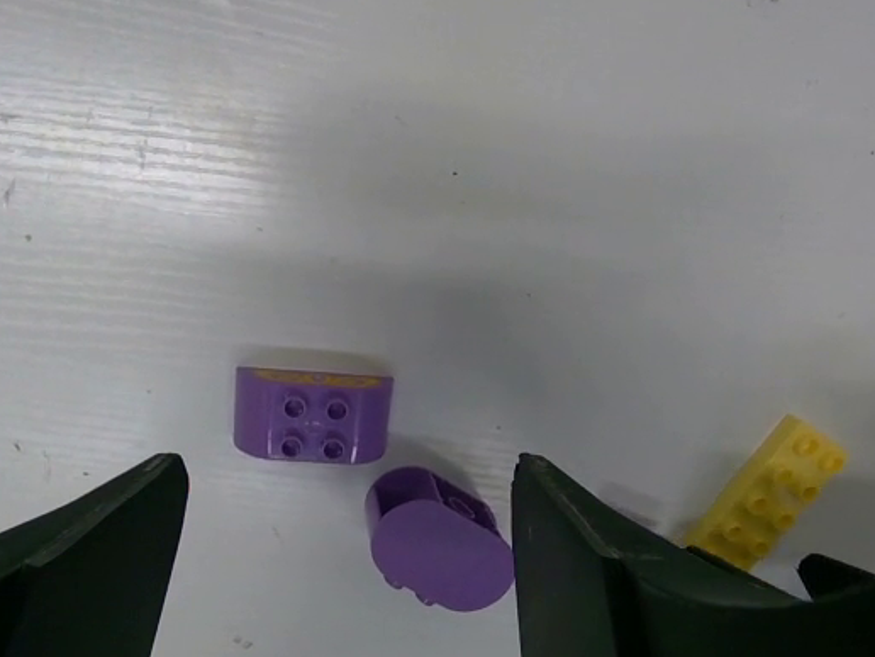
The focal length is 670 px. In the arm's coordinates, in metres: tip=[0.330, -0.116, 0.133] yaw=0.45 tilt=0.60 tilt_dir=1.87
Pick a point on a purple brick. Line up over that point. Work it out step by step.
Purple brick: pixel (312, 413)
Where the gripper would land: (309, 354)
Offset right in the image ≈ 0.000 m
Offset up in the image ≈ -0.018 m
Image right, in the arm's axes = (cos(yaw), sin(yaw)) = (cos(0.45), sin(0.45)) = (0.900, 0.435)
Image up, in the arm's axes = (-sin(yaw), cos(yaw)) = (-0.435, 0.900)
Move = offset right · image right + offset up · image up = 0.000 · (0.900, 0.435) + (-0.018) · (-0.435, 0.900) = (0.008, -0.016) m
Target = tip + move = (0.330, -0.116) + (0.008, -0.016) = (0.338, -0.132) m
Distance to move = √(0.008² + (-0.016)²) = 0.018 m
Already lined up (within 0.02 m)? 0.018 < 0.02, so yes
